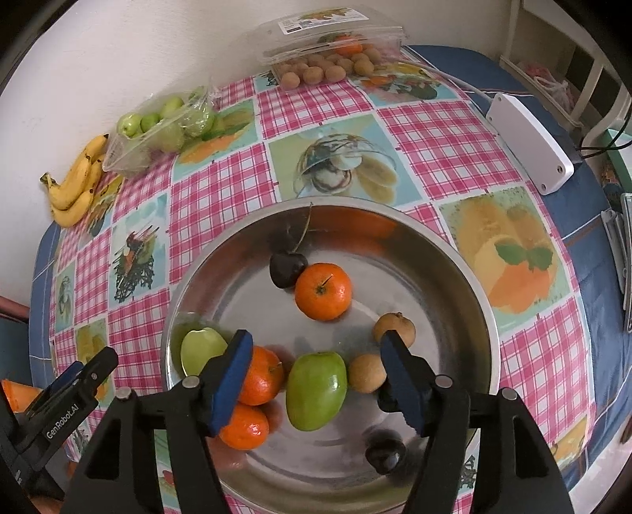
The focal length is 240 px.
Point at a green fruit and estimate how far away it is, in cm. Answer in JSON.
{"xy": [316, 380], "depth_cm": 12.6}
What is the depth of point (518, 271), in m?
0.146
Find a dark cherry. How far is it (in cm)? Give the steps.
Location: (286, 265)
Endpoints: (288, 252), (288, 288)
Apparent size = 288 − 252 = 36 px
Real size ≈ 2.5 cm
Depth = focal length × real size ÷ apparent size = 240 × 2.5 ÷ 36 = 16.7 cm
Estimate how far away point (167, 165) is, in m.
0.251
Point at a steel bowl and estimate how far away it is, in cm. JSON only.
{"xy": [398, 265], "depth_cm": 16.1}
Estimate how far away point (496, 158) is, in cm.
17.5
